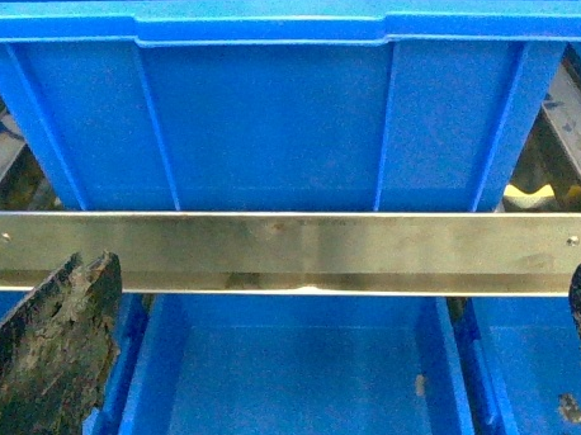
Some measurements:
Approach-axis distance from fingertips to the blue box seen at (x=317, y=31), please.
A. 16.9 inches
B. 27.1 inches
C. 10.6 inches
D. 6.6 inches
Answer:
D.
